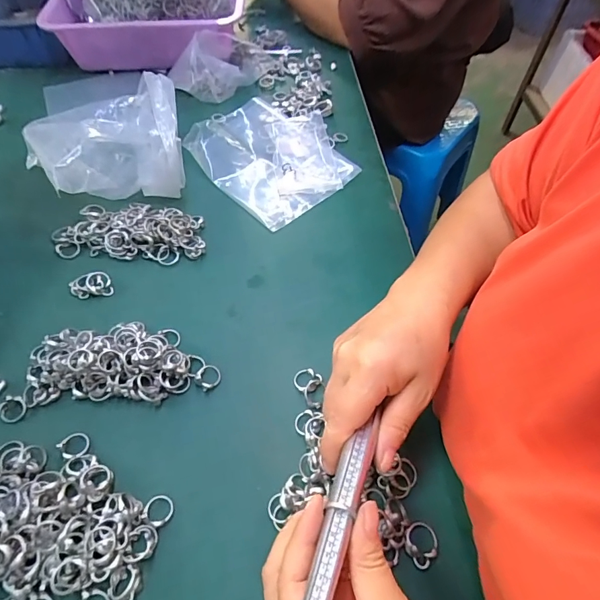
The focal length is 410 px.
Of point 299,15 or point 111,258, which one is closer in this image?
point 111,258

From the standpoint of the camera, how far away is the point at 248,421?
1.163ft

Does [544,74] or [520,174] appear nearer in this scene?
[520,174]

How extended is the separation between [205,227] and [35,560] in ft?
1.10

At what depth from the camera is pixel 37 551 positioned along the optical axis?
0.28 m

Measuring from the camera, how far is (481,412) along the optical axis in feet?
0.84

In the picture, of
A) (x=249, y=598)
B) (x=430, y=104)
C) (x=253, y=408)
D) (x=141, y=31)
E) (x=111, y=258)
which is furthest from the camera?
(x=430, y=104)

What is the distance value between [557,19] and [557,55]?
108 millimetres

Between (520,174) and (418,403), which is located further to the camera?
(520,174)

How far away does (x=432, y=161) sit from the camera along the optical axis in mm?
936

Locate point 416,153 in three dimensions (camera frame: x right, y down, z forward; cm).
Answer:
(26.5, -33.6, 93.2)

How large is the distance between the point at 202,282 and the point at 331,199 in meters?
0.19

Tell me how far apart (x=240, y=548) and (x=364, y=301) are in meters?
0.24

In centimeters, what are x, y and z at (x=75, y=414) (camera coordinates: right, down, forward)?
(-19.3, 9.8, 35.0)

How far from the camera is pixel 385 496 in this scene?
1.011 feet

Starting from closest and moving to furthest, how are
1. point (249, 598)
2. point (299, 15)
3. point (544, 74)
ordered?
point (249, 598) → point (299, 15) → point (544, 74)

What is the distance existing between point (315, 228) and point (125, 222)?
213 millimetres

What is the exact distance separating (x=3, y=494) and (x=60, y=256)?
251 millimetres

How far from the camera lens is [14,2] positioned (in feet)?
2.65

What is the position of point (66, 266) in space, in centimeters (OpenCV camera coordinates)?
(-25.7, -3.7, 44.8)

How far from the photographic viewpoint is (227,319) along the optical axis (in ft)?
1.34

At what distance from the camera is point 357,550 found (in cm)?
21.3

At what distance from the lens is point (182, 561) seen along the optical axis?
28.9cm
